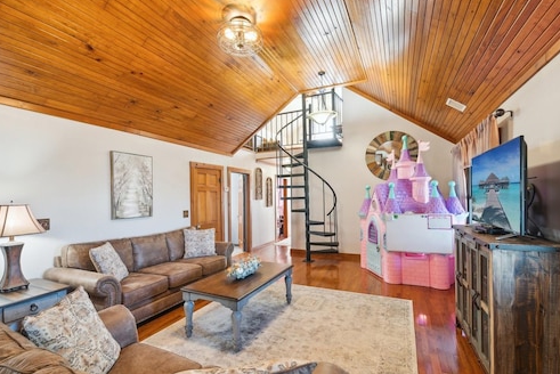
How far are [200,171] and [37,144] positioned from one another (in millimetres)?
2513

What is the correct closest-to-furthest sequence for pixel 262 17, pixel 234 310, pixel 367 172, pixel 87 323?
pixel 87 323, pixel 234 310, pixel 262 17, pixel 367 172

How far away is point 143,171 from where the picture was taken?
4.03m

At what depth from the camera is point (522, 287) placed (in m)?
1.67

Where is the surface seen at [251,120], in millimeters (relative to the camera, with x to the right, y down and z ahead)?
(-518, -1194, 5068)

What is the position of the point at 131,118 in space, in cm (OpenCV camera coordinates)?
(-195, -90, 368)

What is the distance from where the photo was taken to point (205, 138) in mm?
4952

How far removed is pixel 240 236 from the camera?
6884 millimetres

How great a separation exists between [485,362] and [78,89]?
435 cm

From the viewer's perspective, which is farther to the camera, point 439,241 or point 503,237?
point 439,241

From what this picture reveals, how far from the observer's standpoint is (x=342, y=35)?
323cm

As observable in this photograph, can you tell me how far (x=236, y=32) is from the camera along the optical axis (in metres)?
2.60

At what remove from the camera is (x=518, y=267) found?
168 centimetres

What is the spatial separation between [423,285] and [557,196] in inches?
100

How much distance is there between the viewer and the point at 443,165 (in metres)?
5.35

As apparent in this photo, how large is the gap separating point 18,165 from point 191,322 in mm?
2299

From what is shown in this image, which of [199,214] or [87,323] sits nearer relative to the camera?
[87,323]

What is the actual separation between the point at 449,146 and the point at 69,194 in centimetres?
614

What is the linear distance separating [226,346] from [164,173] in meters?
2.91

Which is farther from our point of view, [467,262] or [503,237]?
[467,262]

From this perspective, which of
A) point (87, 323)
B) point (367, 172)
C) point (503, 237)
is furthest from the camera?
point (367, 172)

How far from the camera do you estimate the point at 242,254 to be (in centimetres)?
618

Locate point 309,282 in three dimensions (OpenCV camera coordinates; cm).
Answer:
(46, 150, 426)
